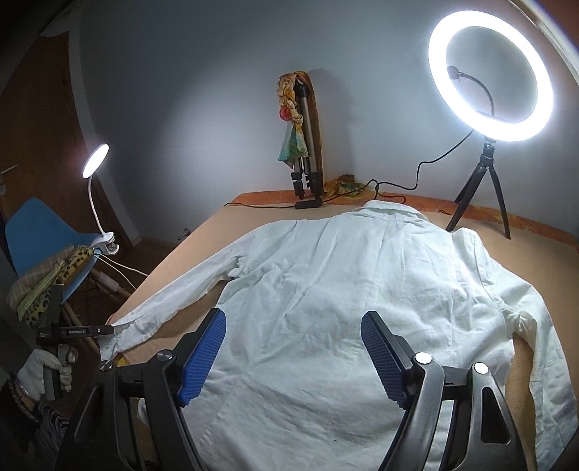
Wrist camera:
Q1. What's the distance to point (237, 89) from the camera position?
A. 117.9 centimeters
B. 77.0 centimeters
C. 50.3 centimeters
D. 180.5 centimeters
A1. C. 50.3 centimeters

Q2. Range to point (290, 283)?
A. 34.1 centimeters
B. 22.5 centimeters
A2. A. 34.1 centimeters

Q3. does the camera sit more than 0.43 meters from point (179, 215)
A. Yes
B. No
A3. A. Yes

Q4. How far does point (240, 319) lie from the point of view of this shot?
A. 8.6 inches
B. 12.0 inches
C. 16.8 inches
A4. B. 12.0 inches

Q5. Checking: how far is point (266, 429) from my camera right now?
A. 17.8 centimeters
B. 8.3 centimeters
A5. A. 17.8 centimeters

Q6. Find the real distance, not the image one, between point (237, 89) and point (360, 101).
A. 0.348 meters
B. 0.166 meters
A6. A. 0.348 meters

